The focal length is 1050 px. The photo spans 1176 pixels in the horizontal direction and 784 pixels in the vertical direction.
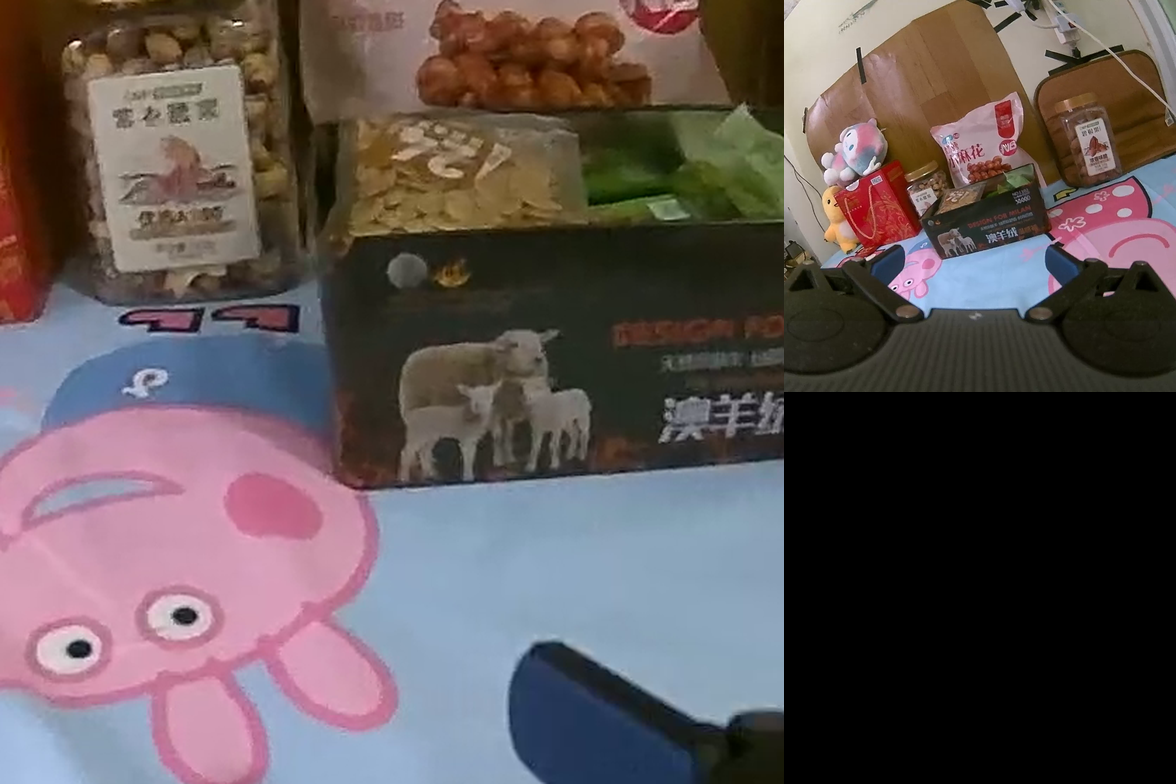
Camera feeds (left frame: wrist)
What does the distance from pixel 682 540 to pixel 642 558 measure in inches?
0.57

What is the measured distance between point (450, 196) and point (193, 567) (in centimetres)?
14.7

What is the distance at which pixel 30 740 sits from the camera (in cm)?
23.4

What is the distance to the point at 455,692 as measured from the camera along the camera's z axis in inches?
9.83

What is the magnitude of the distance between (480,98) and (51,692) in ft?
1.010

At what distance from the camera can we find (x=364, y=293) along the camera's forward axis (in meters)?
0.289

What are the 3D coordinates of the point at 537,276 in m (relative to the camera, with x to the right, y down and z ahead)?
(0.041, -0.032, 0.290)

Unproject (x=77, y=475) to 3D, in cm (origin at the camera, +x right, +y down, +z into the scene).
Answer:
(-10.2, 2.7, 33.1)

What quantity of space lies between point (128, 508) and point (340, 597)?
3.06 inches

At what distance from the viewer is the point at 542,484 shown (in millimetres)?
320

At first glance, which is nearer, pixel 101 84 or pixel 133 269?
pixel 101 84

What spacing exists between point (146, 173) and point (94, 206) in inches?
1.13

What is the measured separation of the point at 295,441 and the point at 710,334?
0.452 ft

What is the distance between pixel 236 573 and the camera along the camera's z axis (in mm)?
288

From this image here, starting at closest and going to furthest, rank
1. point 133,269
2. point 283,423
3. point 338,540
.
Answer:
1. point 338,540
2. point 283,423
3. point 133,269

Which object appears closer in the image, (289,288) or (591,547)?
(591,547)

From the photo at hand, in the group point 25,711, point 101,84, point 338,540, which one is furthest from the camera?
point 101,84

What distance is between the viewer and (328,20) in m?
0.449

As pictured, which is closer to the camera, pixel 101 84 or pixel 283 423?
pixel 283 423

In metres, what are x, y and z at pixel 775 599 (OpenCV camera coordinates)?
(0.107, 0.056, 0.272)

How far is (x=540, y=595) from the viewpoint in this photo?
0.279 m

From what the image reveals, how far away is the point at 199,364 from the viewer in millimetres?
393

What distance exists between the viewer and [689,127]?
39.4 centimetres
